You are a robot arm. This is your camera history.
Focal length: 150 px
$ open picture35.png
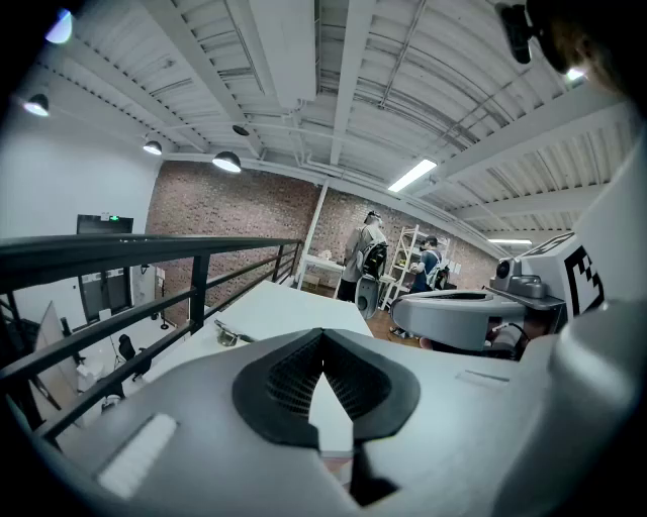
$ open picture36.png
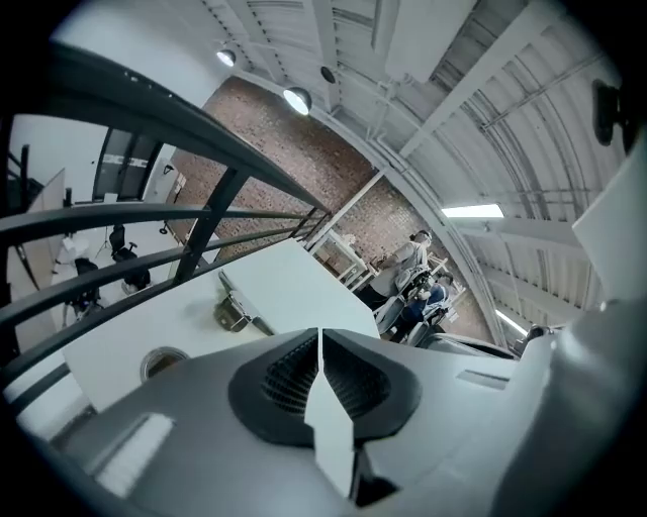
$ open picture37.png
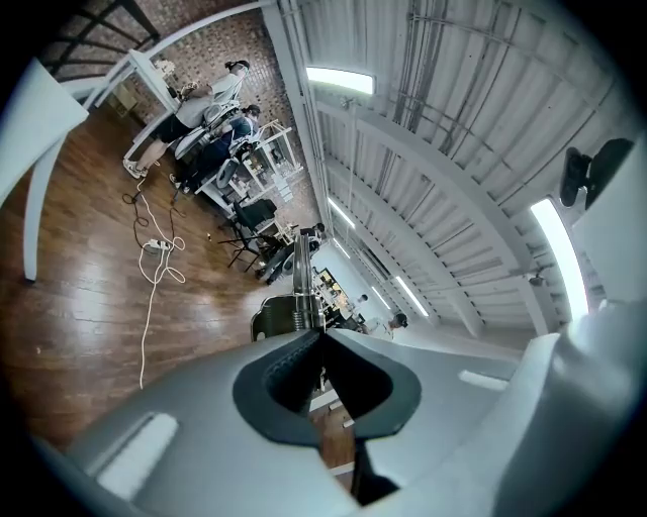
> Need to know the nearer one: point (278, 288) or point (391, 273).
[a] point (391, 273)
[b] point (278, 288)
[b] point (278, 288)
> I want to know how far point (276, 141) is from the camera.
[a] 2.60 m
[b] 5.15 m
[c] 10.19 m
[a] 2.60 m
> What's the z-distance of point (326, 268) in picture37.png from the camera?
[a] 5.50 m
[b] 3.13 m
[a] 5.50 m
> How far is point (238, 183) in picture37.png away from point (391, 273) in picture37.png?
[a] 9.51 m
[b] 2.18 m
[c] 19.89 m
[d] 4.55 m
[d] 4.55 m
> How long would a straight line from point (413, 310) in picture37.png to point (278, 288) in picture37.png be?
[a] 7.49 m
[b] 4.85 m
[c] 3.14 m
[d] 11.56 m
[b] 4.85 m
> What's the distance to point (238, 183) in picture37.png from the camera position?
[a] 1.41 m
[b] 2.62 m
[b] 2.62 m
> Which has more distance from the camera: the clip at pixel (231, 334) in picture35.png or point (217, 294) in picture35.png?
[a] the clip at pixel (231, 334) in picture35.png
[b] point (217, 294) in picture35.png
[b] point (217, 294) in picture35.png
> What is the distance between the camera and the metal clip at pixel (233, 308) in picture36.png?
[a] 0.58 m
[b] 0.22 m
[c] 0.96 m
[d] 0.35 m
[b] 0.22 m
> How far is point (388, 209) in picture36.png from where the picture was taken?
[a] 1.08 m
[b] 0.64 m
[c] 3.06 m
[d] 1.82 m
[c] 3.06 m
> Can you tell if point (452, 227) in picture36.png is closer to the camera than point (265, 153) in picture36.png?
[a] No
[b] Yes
[b] Yes
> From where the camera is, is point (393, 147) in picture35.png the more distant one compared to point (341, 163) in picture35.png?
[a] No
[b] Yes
[a] No
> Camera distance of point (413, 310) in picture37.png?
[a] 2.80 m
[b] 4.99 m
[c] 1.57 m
[b] 4.99 m
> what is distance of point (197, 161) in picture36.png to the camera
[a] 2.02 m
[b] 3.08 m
[b] 3.08 m
